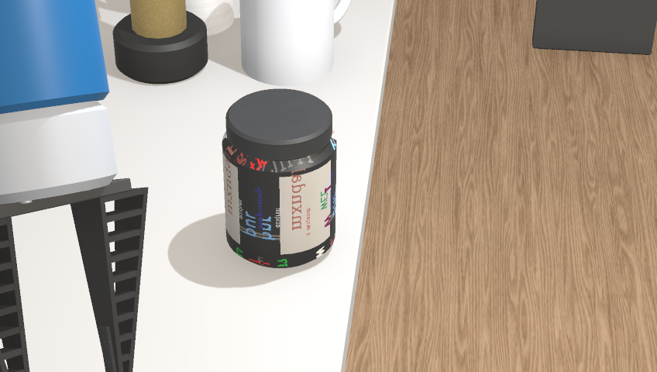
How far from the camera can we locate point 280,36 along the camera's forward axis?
1.003 metres

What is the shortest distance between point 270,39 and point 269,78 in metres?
0.035

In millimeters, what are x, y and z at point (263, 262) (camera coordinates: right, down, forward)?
(-42, 49, 822)

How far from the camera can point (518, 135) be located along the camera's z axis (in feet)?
6.961

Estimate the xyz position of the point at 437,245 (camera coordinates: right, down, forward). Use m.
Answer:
(0.159, 0.087, 1.867)

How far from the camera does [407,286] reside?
5.861 ft

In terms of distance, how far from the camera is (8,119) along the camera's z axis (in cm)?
52.4

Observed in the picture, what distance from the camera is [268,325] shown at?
78.3 centimetres

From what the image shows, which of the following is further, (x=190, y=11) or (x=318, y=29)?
(x=190, y=11)

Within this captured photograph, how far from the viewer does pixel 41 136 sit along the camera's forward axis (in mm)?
525

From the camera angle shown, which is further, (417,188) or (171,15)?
(417,188)

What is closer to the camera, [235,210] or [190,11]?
[235,210]

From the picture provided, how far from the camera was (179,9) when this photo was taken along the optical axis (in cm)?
101.5

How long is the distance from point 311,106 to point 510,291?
3.368ft

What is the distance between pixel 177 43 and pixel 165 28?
0.61 inches

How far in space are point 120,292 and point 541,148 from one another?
156.3cm

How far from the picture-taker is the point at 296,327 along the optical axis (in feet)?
2.565
